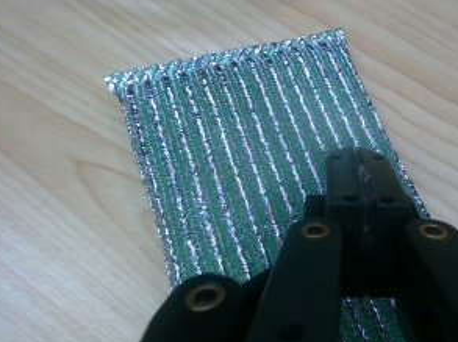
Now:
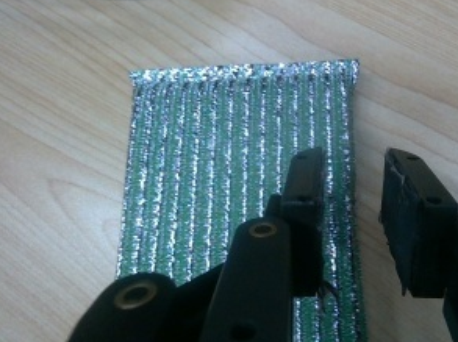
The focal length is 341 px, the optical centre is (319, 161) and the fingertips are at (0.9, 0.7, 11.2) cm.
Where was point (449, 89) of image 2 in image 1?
out of view
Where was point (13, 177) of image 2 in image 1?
[29, 155]
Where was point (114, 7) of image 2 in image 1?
out of view
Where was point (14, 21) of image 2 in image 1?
out of view
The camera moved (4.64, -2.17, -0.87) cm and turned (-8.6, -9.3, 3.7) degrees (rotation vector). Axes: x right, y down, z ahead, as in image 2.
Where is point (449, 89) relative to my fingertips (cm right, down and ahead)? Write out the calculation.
In image 1: out of view, so can't triangulate
Depth by eye ≈ 14.5 cm
Right of the camera = (x - centre x) * depth / focal length = (449 - 319) * 14.5 / 341 = 5.5 cm
Down from the camera = (y - centre y) * depth / focal length = (89 - 161) * 14.5 / 341 = -3.1 cm
Offset = (right, down, depth) - fingertips = (5.5, -3.1, 14.5) - (0.9, 0.7, 11.2) = (4.6, -3.8, 3.3) cm
Would closing now pinch that exact spot? no
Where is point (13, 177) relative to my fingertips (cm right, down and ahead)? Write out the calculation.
In image 1: (29, 155)
Lens distortion: small
Corrected for the turn = (29, 155) rotated by (8.6, 9.3, -3.7) degrees = (110, 122)
Disparity in x = 110 - 13 = 97 px
Pixels from centre = 110 - 319 = -209 px
Depth = (focal length * move right - pixels from centre * move ahead) / disparity = (341 * 4.64 - (-209) * (-0.87)) / 97 = (1582.24 - 181.83) / 97 = 1400.41 / 97 = 14.4 cm
Right of the camera ≈ -13.1 cm
Down from the camera ≈ 0.7 cm
Offset = (right, down, depth) - fingertips = (-13.1, 0.7, 14.4) - (0.9, 0.7, 11.2) = (-14.0, 0.0, 3.2) cm
Would closing now pinch that exact spot? no
